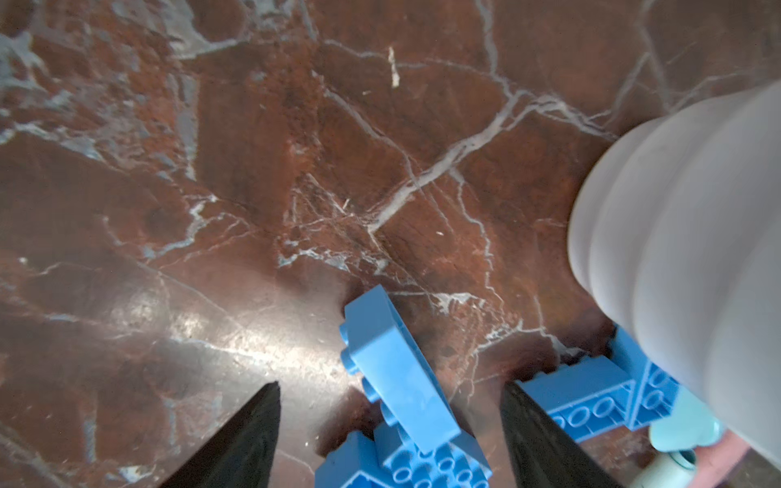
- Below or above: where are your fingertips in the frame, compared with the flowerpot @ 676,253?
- Below.
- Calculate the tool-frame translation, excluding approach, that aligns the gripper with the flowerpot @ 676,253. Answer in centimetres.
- Right: 8.8 cm, up: 4.8 cm.
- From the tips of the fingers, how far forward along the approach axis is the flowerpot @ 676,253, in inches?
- Approx. 0.4 in.
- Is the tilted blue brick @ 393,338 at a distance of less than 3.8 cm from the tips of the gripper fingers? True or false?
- True.
